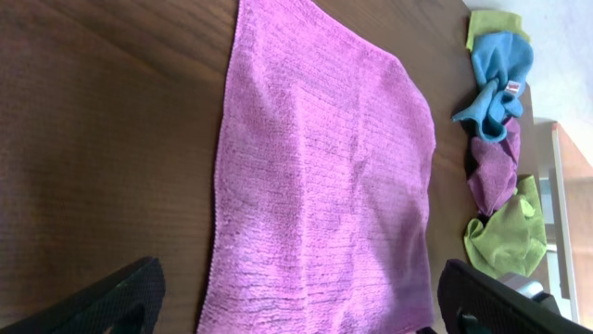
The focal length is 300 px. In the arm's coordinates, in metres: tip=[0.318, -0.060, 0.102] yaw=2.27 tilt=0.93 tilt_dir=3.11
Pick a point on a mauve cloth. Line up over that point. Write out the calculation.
Mauve cloth: pixel (320, 270)
Spot straight below the gripper: (168, 248)
Error right in the picture ≈ 0.128 m
Error up in the picture ≈ -0.024 m
Picture right, in the arm's axes = (cos(yaw), sin(yaw)) = (cos(2.27), sin(2.27)) = (-0.644, 0.765)
Picture up, in the arm's axes = (-sin(yaw), cos(yaw)) = (-0.765, -0.644)
Move = error right × picture right + error up × picture up = 0.128 × (-0.644, 0.765) + (-0.024) × (-0.765, -0.644) = (-0.064, 0.113) m
Target = tip + move = (0.318, -0.060) + (-0.064, 0.113) = (0.254, 0.053) m
Distance to move = √((-0.064)² + 0.113²) = 0.130 m
Lined up to begin with (within 0.02 m)? 0.130 ≥ 0.02, so no
